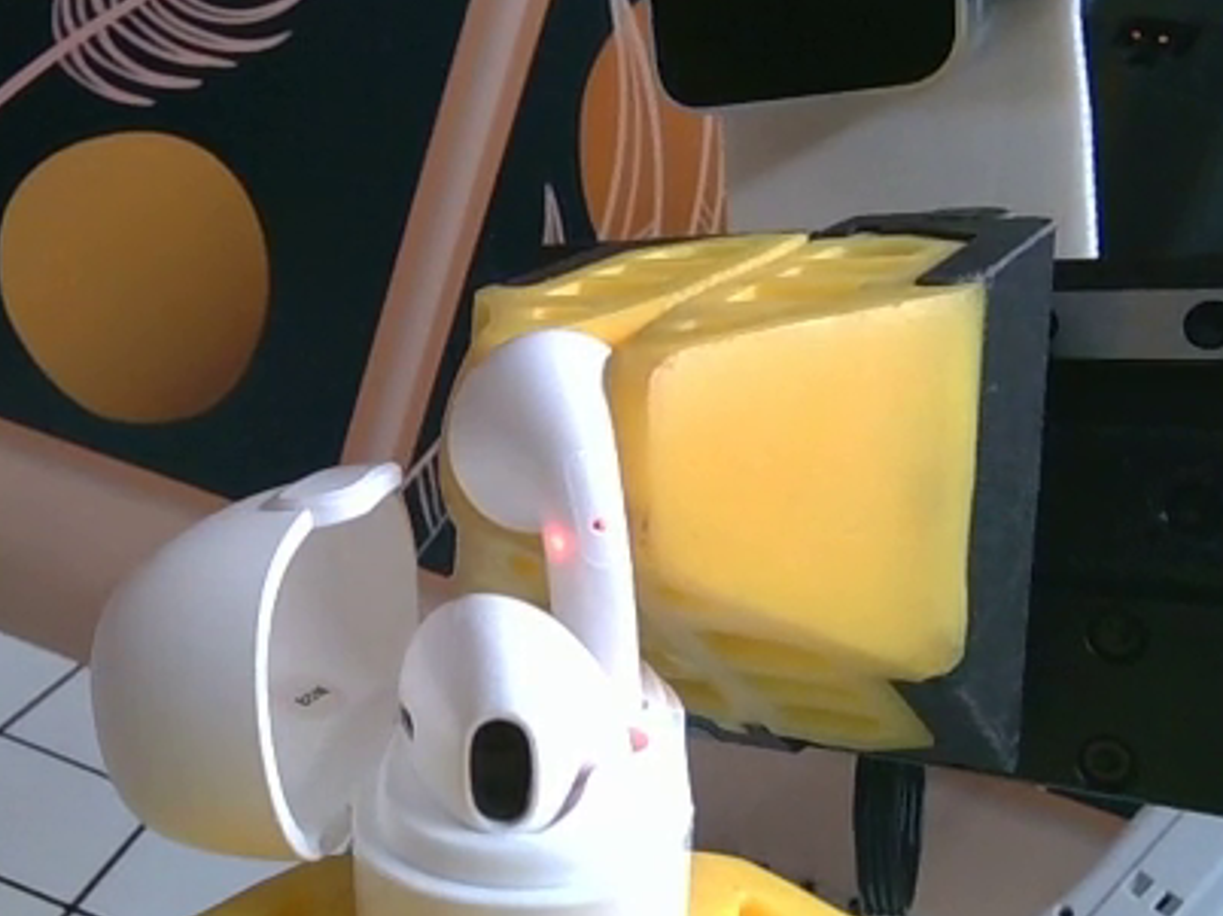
- Tell me how far it is between the white earbud near (512, 716) and the lid near (250, 649). I need it in cm.
- 1.6 centimetres
- What's the distance from my viewpoint to the lid near (250, 649), in cm?
- 7.0 centimetres
- i wonder if the white earbud near (512, 716) is wider than 3 centimetres
Answer yes or no.
- no
